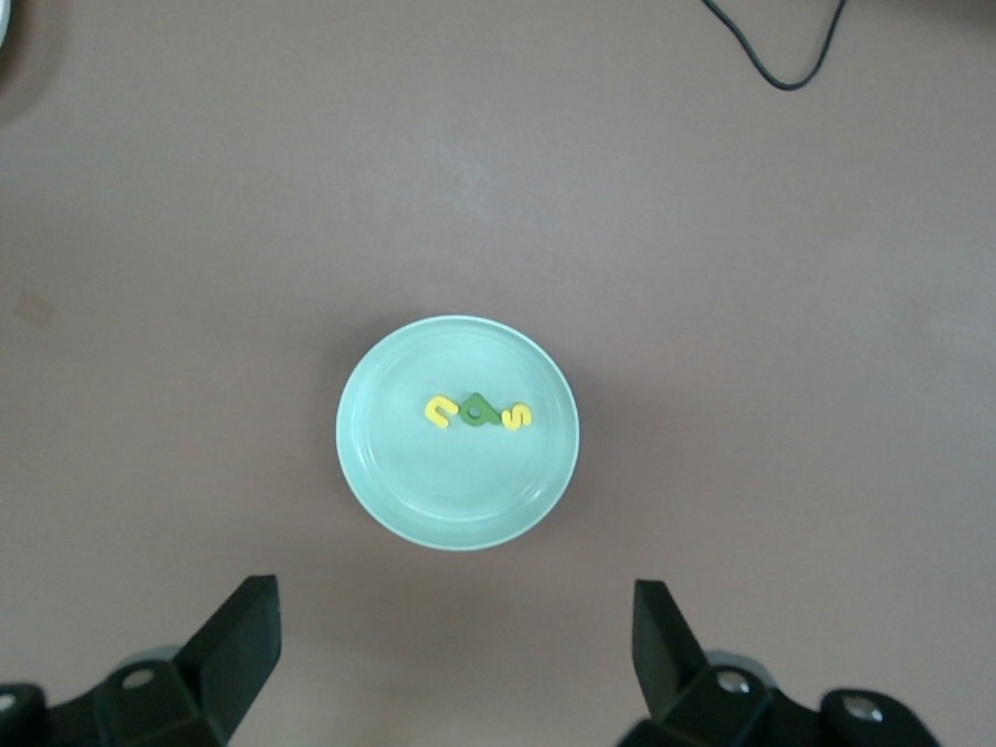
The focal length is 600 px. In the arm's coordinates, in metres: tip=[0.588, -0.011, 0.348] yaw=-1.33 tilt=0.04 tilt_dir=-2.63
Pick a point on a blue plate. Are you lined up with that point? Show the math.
Blue plate: pixel (464, 478)
Spot straight below the gripper: (480, 385)
Gap right in the picture: about -0.015 m
Gap up in the picture: about -0.081 m
Picture right, in the arm's axes = (cos(yaw), sin(yaw)) = (cos(-1.33), sin(-1.33)) = (0.238, -0.971)
Picture up, in the arm's axes = (-sin(yaw), cos(yaw)) = (0.971, 0.238)
Move = gap right * picture right + gap up * picture up = -0.015 * (0.238, -0.971) + (-0.081) * (0.971, 0.238) = (-0.082, -0.005) m
Target = tip + move = (0.588, -0.011) + (-0.082, -0.005) = (0.506, -0.016) m
Length of the move = sqrt((-0.082)^2 + (-0.005)^2) = 0.082 m
Lined up (within 0.02 m)? 0.082 >= 0.02, so no
